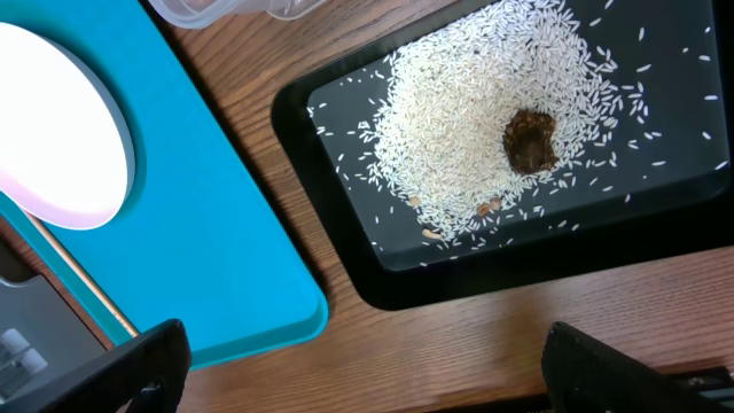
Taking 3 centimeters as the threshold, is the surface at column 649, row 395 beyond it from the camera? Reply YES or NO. YES
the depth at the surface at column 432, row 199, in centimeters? 28.8
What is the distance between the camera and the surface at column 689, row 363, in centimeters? 29.7
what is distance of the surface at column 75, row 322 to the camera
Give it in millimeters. 468
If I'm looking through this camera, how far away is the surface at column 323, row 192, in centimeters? 29.4
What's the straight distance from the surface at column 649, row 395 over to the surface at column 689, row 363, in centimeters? 33.4
